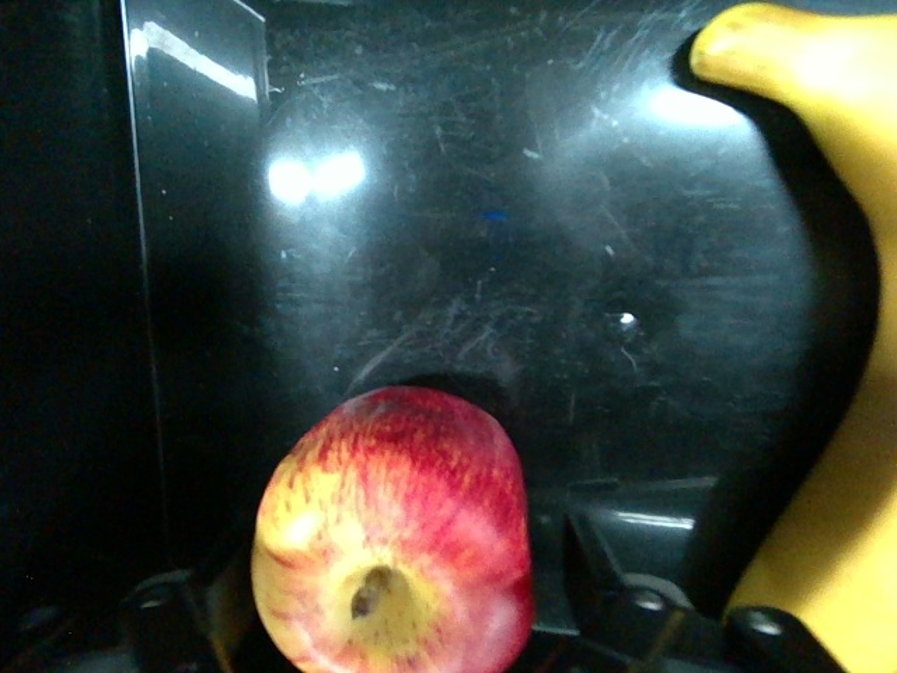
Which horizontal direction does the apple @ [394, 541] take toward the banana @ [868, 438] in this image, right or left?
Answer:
Right
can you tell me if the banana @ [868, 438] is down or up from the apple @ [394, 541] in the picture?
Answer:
Up
